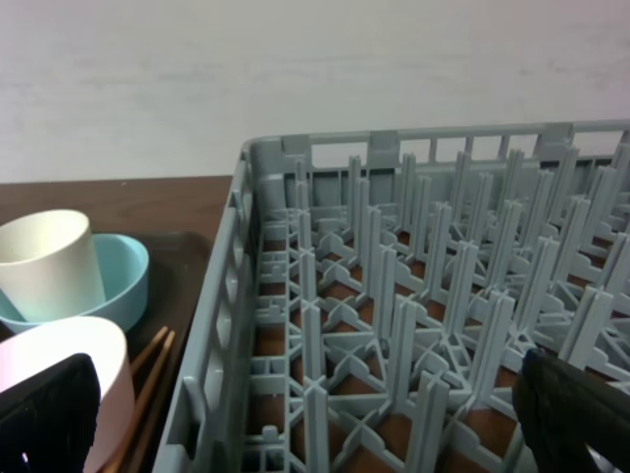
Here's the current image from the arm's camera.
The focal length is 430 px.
1. Say the depth of the grey rack at pixel x=435, y=302. I need it in inches. No need to be exact. Digits only.
14
2. distance camera the spot at pixel x=188, y=258
I need it in inches. No need to be exact. Digits only.
17
3. What distance is there between the spot at pixel x=257, y=157 and the grey rack at pixel x=435, y=302? I need it in inches. No need to be exact. Digits only.
9
4. What's the z-distance of the spot at pixel x=257, y=157 from the camera? I need it in inches. No need to be exact. Digits only.
17
5. Find the depth of the spot at pixel x=51, y=415. I need it in inches. No need to be exact. Digits only.
3
